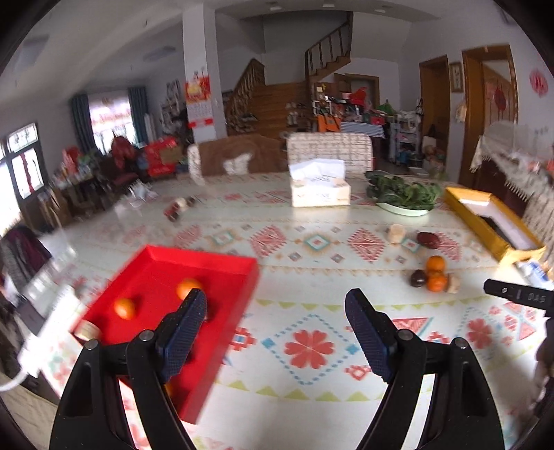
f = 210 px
In camera coordinates, point column 151, row 160 has a depth of 2.41m.
In this image, the depth of the red tray seen at column 166, row 263 is roughly 0.36m.
The distance between the lens and point column 177, row 114 is 2.43m.
In this image, the depth of point column 260, row 108 is roughly 3.62m.
